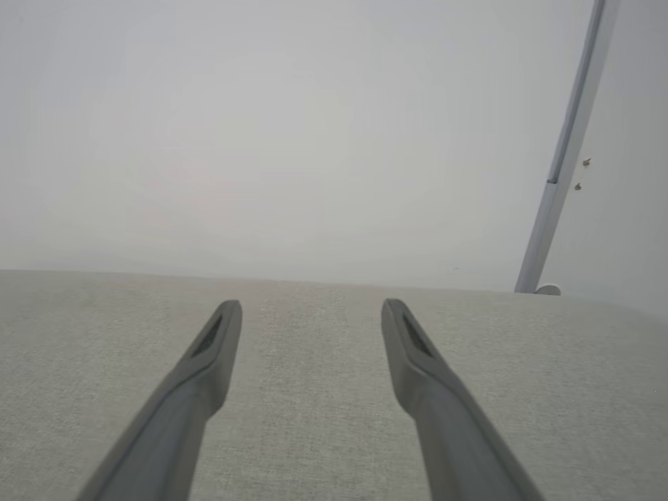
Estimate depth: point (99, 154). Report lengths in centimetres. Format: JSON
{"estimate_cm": 50.9}

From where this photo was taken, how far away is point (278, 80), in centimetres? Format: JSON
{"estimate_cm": 46.5}

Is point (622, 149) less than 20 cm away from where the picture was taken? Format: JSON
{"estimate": false}

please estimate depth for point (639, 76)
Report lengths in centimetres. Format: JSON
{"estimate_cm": 49.3}

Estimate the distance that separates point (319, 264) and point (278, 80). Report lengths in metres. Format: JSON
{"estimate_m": 0.296}

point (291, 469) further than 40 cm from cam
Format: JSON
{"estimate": false}

